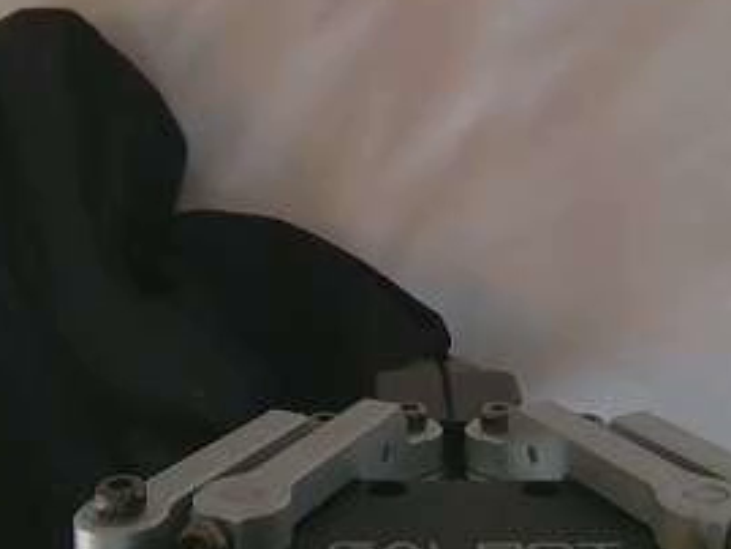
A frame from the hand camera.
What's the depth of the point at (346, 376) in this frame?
266 mm
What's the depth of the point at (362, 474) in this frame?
154 mm
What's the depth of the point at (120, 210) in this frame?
320 mm
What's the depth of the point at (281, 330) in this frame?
279 mm
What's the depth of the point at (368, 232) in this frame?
281 mm
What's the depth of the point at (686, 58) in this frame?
253 mm
